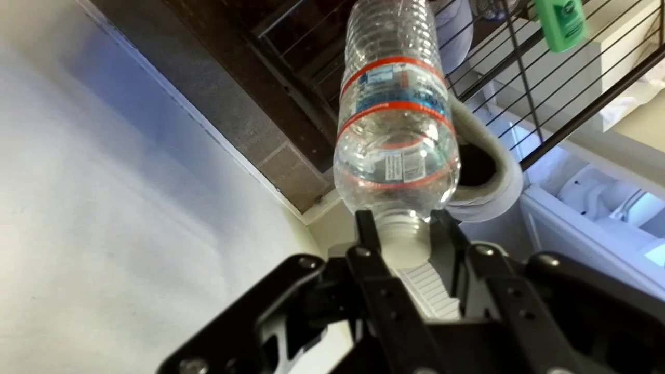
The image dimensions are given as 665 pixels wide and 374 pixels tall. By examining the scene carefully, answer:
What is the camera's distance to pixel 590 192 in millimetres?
2858

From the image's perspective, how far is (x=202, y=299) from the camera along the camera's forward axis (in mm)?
568

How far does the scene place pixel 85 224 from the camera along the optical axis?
46.8cm

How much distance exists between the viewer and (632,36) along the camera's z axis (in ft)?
3.58

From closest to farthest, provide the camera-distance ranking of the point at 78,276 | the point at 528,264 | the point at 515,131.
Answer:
the point at 528,264 < the point at 78,276 < the point at 515,131

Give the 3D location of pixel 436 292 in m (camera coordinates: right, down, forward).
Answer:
(0.446, 0.455, 1.683)

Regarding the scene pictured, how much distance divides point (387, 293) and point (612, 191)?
3.33m

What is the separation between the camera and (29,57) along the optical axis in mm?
630

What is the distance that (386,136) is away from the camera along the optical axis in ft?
0.57

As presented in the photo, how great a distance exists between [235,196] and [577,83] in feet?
3.83

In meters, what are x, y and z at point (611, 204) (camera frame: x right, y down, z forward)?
(1.958, 0.108, 2.711)

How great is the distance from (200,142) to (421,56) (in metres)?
1.10

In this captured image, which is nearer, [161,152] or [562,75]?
[161,152]

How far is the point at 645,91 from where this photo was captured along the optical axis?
1.25 metres

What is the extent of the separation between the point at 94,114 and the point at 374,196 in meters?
0.71

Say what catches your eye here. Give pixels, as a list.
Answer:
- water bottle (395, 128)

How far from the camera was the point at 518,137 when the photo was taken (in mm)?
2277

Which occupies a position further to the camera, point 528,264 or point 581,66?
point 581,66
